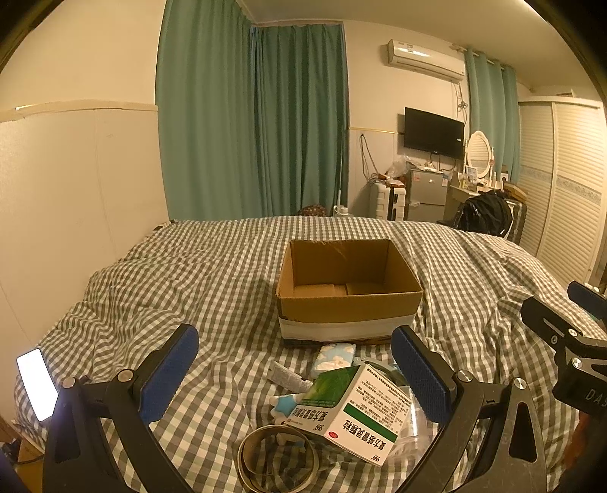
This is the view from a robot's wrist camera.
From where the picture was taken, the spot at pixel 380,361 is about 0.318 m away.
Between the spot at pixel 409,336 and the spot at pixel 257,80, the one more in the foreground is the spot at pixel 409,336.
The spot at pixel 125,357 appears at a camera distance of 0.256 m.
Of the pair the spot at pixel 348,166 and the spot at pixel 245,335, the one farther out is the spot at pixel 348,166.
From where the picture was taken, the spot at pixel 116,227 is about 0.537 m away.
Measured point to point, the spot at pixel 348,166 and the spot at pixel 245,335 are 2.227 m apart.
